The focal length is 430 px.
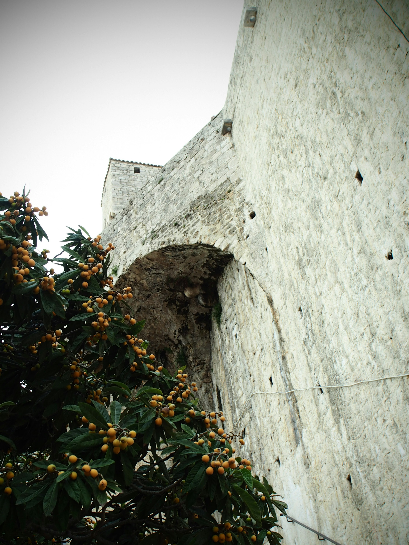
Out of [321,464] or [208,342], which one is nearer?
[321,464]

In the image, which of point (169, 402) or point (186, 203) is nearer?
point (169, 402)

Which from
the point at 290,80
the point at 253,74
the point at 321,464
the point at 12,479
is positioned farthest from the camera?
the point at 253,74

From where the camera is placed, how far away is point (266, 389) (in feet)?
16.5

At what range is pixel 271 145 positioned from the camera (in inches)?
197

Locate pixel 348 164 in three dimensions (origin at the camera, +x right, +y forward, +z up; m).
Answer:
(1.11, 3.48, 0.83)

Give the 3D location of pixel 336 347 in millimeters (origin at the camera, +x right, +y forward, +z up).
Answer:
(1090, 3576, -624)

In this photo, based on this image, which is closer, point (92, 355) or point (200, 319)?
point (92, 355)

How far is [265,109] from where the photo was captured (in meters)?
5.19

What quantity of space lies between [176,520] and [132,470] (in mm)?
533

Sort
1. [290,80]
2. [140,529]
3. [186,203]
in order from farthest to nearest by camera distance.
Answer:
[186,203]
[290,80]
[140,529]

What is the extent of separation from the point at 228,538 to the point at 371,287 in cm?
199

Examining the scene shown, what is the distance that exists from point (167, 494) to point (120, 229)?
21.1 ft

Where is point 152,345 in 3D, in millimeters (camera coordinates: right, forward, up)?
(-995, 8047, -1390)

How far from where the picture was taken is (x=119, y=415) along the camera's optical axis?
1.99 meters

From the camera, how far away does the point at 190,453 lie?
195 cm

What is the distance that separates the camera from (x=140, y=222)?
753 centimetres

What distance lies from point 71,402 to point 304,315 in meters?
2.59

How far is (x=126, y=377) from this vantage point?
8.12 ft

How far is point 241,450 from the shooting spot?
18.9 ft

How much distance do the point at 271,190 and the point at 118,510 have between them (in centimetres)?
383

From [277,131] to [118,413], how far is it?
3.79 m

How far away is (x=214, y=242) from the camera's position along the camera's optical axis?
6053mm
